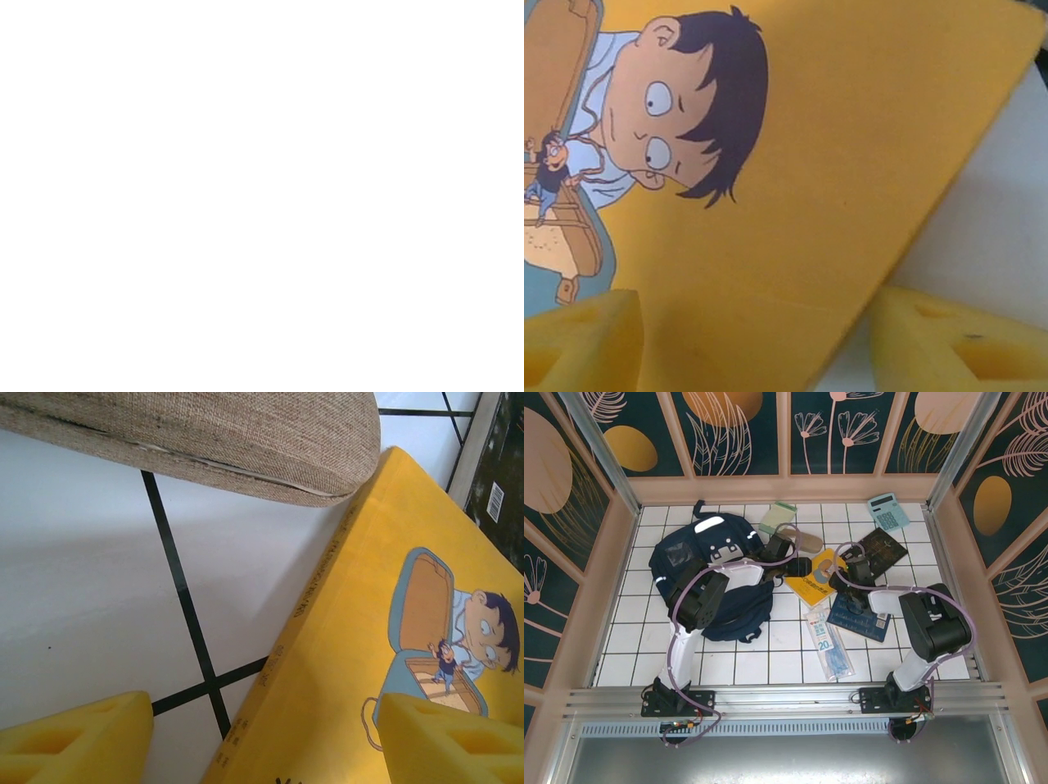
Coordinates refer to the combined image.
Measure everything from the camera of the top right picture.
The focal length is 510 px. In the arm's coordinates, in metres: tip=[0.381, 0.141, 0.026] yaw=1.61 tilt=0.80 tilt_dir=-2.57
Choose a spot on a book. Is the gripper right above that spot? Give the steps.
Book: at (808, 71)
Going straight down, the gripper lands at: (754, 314)
Error right in the image ≈ 0.014 m
Error up in the image ≈ 0.044 m
Image right, in the arm's axes = (cos(yaw), sin(yaw)) = (cos(1.61), sin(1.61)) = (-0.039, 0.999)
Image up, in the arm's axes = (-sin(yaw), cos(yaw)) = (-0.999, -0.039)
Move = error right * image right + error up * image up = 0.014 * (-0.039, 0.999) + 0.044 * (-0.999, -0.039) = (-0.045, 0.012) m
Target = tip + move = (0.381, 0.141) + (-0.045, 0.012) = (0.336, 0.153) m
Length of the move = sqrt((-0.045)^2 + 0.012^2) = 0.047 m
Lined up (within 0.02 m)? 0.047 >= 0.02, so no
